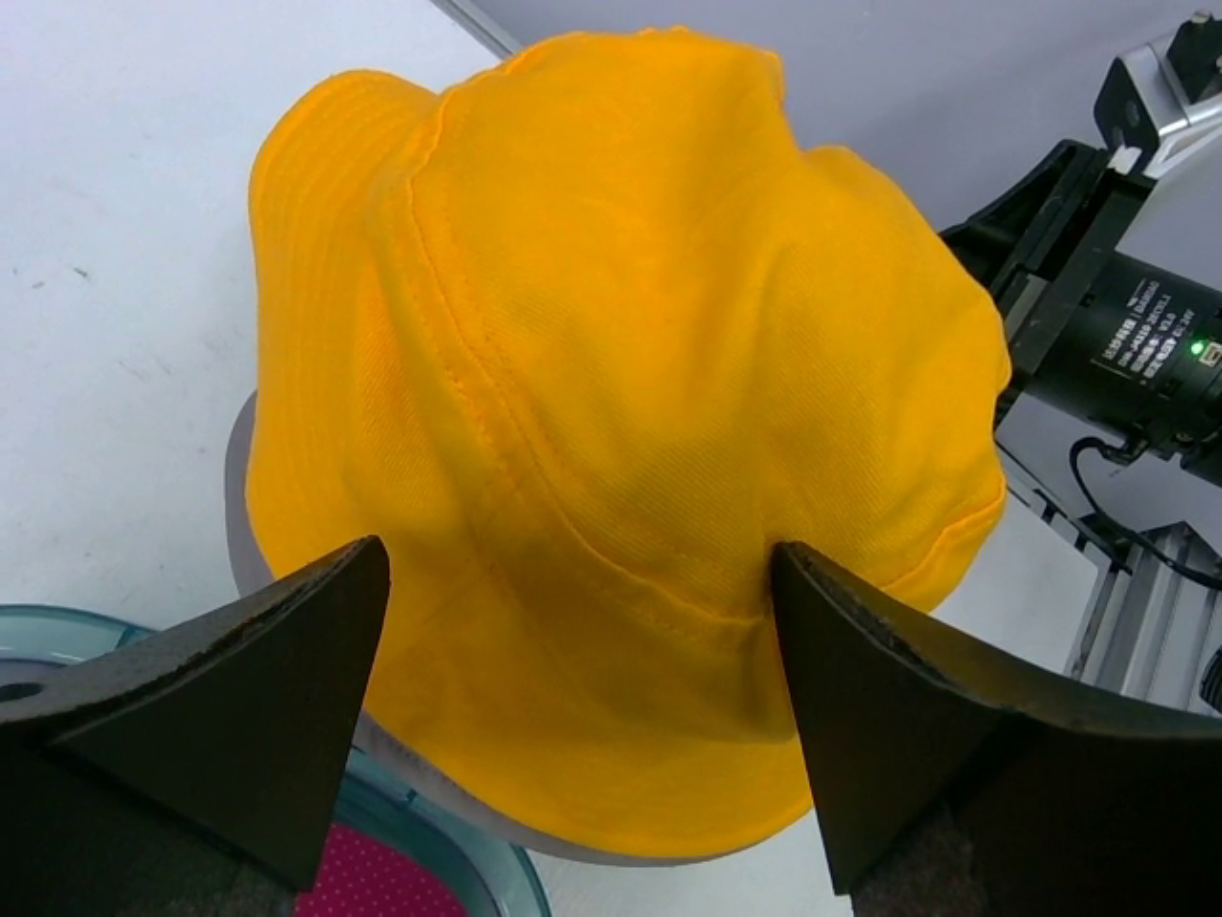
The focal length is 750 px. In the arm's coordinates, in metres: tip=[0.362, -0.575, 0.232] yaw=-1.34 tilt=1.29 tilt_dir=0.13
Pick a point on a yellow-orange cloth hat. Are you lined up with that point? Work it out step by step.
Yellow-orange cloth hat: pixel (600, 342)
Where the gripper would land if lowered vertically: (581, 553)
Error right in the picture ≈ -0.008 m, after correcting for the viewing angle (in raw pixels, the point is right of the landing spot)
Error up in the picture ≈ 0.026 m
Picture right, in the arm's axes = (cos(yaw), sin(yaw)) = (cos(-1.34), sin(-1.34)) = (0.229, -0.973)
Picture up, in the arm's axes = (-sin(yaw), cos(yaw)) = (0.973, 0.229)
Move = error right × picture right + error up × picture up = -0.008 × (0.229, -0.973) + 0.026 × (0.973, 0.229) = (0.023, 0.014) m
New position = tip + move = (0.362, -0.575) + (0.023, 0.014) = (0.385, -0.561) m
Distance to move = √(0.023² + 0.014²) = 0.027 m
Lined up (within 0.02 m)? 0.027 ≥ 0.02, so no
